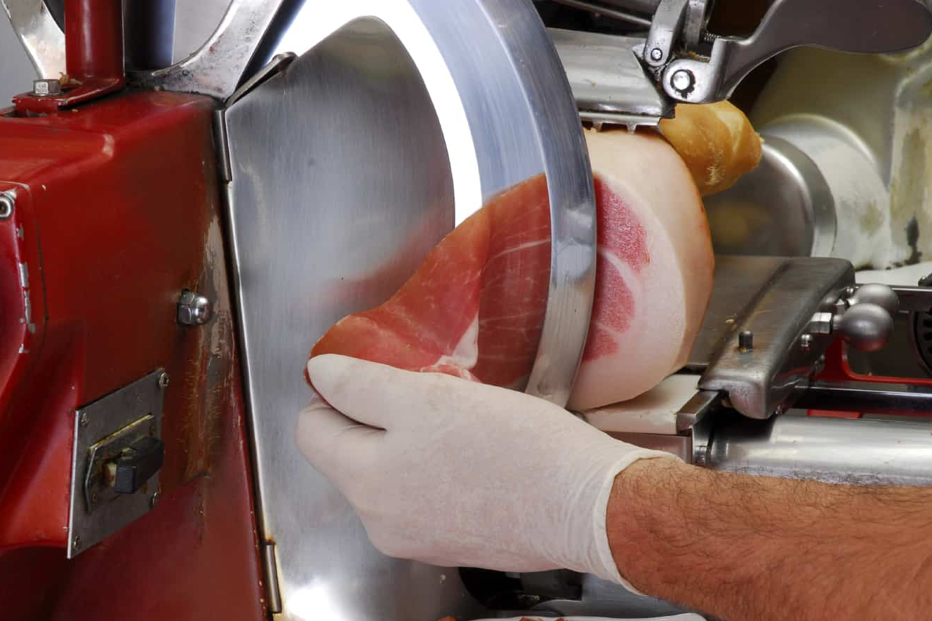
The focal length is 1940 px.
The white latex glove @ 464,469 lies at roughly 961 mm from the camera.
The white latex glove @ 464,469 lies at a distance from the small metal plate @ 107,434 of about 176 mm.
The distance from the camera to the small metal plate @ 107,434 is 941 mm.
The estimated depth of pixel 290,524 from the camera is 1073 mm.
